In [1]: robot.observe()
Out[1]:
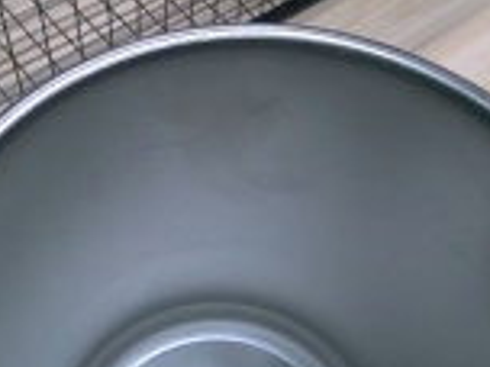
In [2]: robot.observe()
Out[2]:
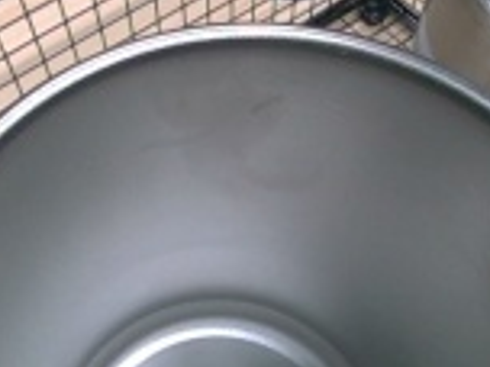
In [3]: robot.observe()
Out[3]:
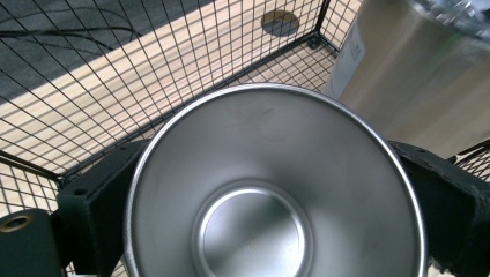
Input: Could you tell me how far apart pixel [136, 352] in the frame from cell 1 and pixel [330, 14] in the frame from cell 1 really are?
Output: roughly 26.3 centimetres
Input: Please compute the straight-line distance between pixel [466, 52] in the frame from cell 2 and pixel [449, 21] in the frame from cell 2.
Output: Close to 0.8 centimetres.
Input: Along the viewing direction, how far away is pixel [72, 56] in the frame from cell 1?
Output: Around 30.8 centimetres.
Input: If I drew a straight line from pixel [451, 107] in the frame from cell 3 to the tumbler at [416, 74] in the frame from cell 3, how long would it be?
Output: Just about 1.9 centimetres.
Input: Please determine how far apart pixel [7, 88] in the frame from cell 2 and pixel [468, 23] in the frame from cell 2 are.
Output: Somewhere around 25.7 centimetres.
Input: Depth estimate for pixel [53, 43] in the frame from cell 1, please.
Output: Pixel [53, 43] in the frame from cell 1 sits about 31.1 centimetres away.
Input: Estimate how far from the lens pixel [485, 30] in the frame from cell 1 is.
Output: 34.3 centimetres or so.
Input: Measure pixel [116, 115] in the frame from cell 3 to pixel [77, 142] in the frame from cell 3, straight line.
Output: My estimate is 4.4 centimetres.
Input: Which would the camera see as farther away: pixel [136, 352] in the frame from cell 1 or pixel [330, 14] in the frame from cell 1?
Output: Looks like pixel [330, 14] in the frame from cell 1.
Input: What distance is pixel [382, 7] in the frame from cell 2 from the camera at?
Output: Roughly 37.1 centimetres from the viewpoint.
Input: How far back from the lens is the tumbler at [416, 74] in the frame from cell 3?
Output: Somewhere near 9.3 centimetres.
